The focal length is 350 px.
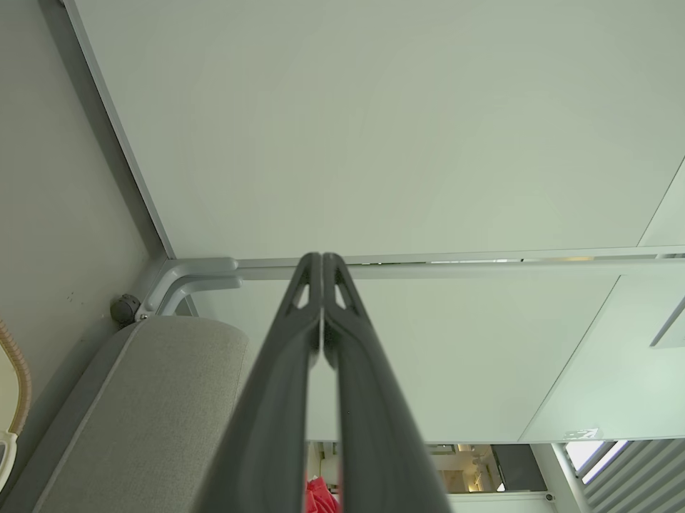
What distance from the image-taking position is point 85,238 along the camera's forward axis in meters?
0.650

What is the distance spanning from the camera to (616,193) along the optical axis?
2.563 ft

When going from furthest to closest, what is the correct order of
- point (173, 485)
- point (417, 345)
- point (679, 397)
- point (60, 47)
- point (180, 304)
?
1. point (679, 397)
2. point (417, 345)
3. point (180, 304)
4. point (60, 47)
5. point (173, 485)

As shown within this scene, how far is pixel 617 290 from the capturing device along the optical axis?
3.200ft

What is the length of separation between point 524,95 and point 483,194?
0.208m

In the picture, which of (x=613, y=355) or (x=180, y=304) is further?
(x=613, y=355)

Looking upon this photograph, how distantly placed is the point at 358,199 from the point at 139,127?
1.552 ft

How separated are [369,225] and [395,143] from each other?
0.663 feet

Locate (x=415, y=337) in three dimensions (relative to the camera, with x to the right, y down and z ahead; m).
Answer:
(0.220, 0.243, 1.085)

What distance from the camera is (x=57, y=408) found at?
1.869 feet

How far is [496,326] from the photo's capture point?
1057 millimetres

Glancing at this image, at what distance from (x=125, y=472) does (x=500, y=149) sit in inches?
32.54

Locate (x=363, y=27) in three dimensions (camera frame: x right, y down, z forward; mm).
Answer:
(36, -376, 562)

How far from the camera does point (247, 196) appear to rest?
761 millimetres

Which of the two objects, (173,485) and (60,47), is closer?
(173,485)

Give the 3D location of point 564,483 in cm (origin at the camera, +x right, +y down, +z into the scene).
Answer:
(222.6, 228.8, 366.4)

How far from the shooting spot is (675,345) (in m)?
1.138

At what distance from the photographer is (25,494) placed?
0.425 metres

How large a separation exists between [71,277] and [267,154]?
445mm

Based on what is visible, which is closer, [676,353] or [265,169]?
[265,169]

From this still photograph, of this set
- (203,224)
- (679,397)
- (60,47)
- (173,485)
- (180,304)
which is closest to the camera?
(173,485)

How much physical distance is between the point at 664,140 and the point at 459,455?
4752mm

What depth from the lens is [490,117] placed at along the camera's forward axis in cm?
66.7
